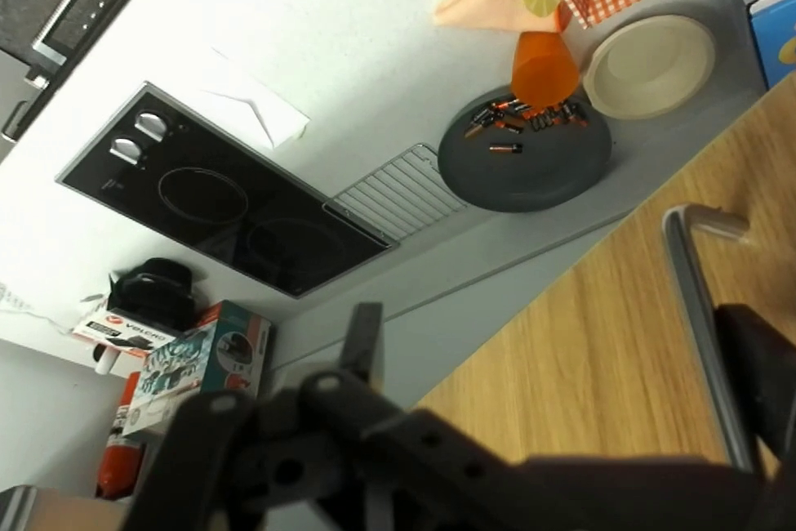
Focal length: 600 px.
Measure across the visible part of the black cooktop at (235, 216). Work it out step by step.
Real span: about 48.9 cm
Opposite edges: (103, 131), (331, 279)
Span in the image = sqrt((331 - 103)^2 + (279 - 131)^2) = 272 px
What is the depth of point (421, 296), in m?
1.114
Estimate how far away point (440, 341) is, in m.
1.042
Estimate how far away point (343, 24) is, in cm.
74.6
